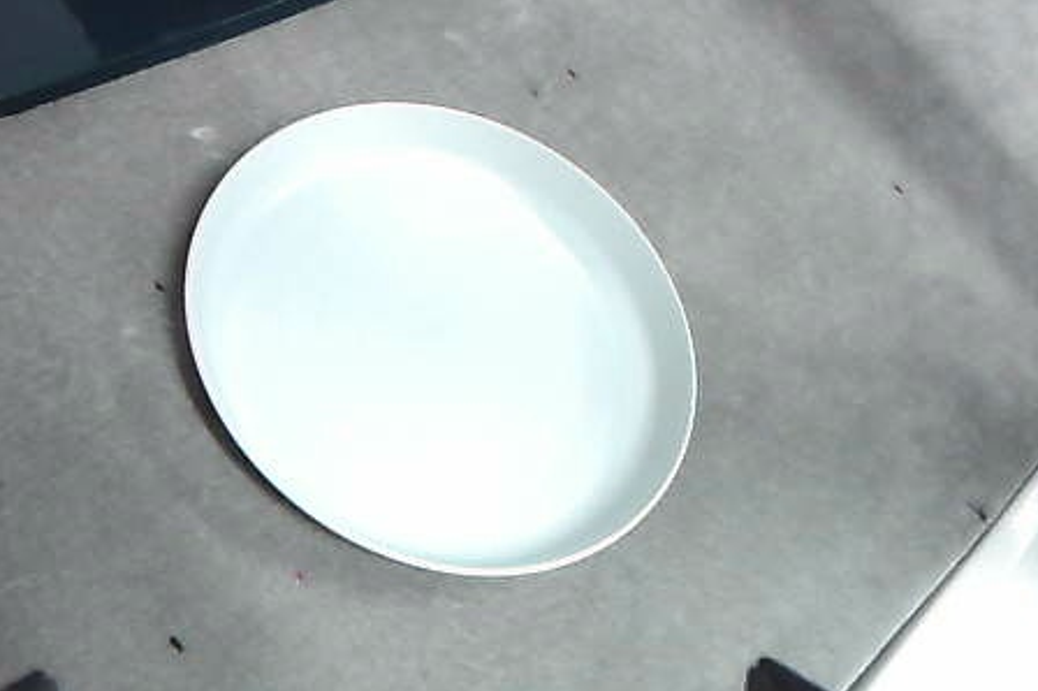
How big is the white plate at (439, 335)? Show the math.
Real span ≈ 18.6 cm
Opposite edges: (253, 151), (629, 528)
Apparent span = √((629 − 253)² + (528 − 151)²) = 532 px
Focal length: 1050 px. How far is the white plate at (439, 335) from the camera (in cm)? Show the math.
Distance = focal length × real span ÷ apparent span = 1050 × 18.6 ÷ 532 = 36.7 cm
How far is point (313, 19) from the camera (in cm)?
43.0
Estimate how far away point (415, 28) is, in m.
0.45
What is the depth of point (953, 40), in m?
0.56
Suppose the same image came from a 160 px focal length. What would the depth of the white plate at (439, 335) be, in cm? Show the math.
Distance = focal length × real span ÷ apparent span = 160 × 18.6 ÷ 532 = 5.6 cm
